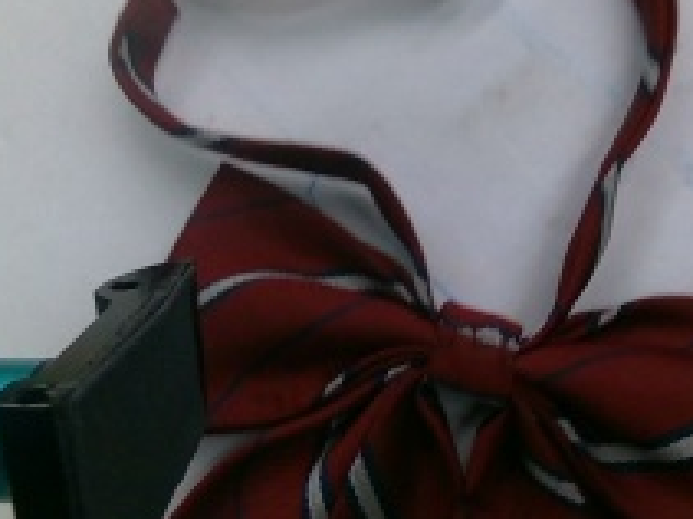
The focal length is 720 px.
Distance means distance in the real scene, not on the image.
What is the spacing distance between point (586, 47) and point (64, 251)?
123 millimetres

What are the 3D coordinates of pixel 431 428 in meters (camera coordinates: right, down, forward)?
(0.016, 0.031, 0.129)

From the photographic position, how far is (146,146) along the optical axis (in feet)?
0.538

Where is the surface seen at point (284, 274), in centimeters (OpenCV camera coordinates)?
(-1.2, 0.3, 13.9)

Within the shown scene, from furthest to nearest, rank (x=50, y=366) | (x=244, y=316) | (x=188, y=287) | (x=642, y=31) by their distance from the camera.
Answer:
1. (x=642, y=31)
2. (x=244, y=316)
3. (x=188, y=287)
4. (x=50, y=366)

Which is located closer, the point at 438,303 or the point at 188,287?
the point at 188,287

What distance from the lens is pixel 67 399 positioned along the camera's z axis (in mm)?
66

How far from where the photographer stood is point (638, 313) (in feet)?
0.415

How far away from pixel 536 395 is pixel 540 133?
2.30 inches

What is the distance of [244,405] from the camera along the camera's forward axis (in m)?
0.131

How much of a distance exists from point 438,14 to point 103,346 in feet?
0.379

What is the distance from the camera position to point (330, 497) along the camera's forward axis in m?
0.128

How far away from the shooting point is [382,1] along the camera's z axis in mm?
164

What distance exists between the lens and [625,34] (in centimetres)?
15.3

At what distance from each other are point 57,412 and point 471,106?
0.114 metres

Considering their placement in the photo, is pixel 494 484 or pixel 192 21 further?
pixel 192 21

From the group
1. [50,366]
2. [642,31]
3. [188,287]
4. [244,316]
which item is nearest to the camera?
[50,366]

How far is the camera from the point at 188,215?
0.519 ft

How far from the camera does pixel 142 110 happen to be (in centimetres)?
15.4

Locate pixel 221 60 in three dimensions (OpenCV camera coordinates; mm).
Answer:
(-28, -46, 166)

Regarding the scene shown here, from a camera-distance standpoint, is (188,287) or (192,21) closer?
(188,287)

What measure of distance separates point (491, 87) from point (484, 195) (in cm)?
2.5

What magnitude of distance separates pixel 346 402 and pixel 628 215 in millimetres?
69
